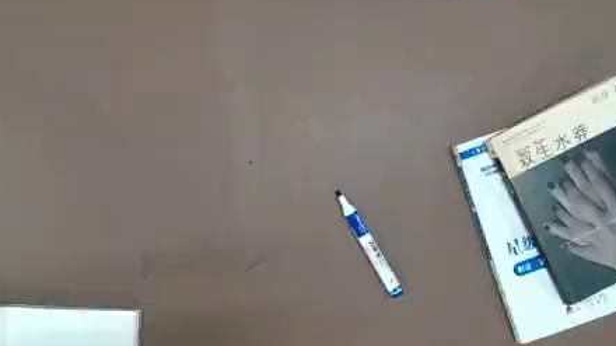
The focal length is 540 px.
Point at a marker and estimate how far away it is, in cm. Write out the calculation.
Position in the image: (394, 287)
Edges: (337, 189), (398, 296)
Apparent span = sqrt((398 - 337)^2 + (296 - 189)^2) = 123 px
Actual span: about 14.0 cm
Distance from the camera = focal length * actual span / apparent span = 540 * 14.0 / 123 = 61.5 cm
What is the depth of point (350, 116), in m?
0.624
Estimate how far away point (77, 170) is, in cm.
61.7
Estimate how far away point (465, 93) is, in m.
0.627
